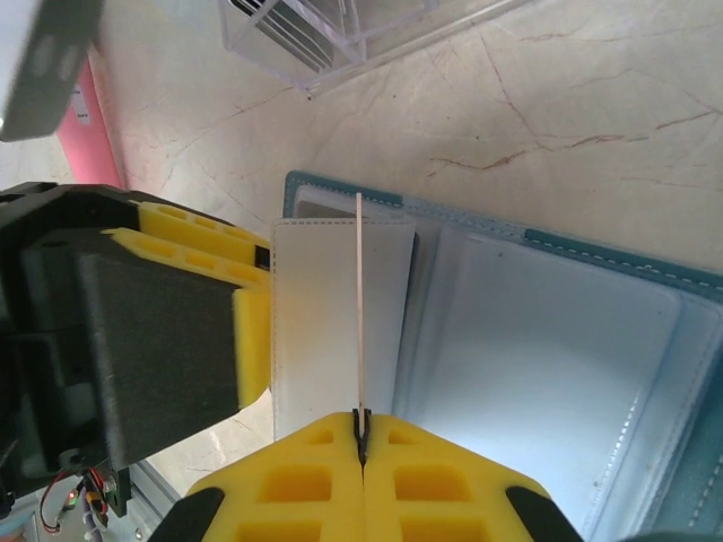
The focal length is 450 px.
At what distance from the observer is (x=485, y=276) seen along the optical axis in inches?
5.06

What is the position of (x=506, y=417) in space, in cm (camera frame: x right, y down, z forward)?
(4.3, 4.1, 12.5)

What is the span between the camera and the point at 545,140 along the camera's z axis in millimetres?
114

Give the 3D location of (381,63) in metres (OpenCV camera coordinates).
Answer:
(0.008, -0.068, 0.144)

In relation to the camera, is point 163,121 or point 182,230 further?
point 163,121

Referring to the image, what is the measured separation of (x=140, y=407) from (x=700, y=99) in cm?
14.6

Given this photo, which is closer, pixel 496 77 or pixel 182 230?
pixel 496 77

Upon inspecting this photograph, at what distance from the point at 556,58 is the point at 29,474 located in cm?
16.9

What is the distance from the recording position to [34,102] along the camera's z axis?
113 mm

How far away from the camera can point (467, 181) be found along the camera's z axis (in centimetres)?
13.1

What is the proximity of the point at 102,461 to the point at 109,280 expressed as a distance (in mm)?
54

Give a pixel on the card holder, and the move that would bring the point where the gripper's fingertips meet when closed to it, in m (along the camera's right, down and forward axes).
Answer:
(532, 340), offset (0.046, -0.017, 0.025)

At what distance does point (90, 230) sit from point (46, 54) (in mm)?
44

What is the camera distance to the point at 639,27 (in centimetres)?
9.8

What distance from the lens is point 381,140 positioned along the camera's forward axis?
5.87 inches

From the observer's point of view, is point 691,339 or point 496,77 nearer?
point 691,339

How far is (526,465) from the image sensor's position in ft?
0.40

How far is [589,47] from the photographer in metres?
0.10
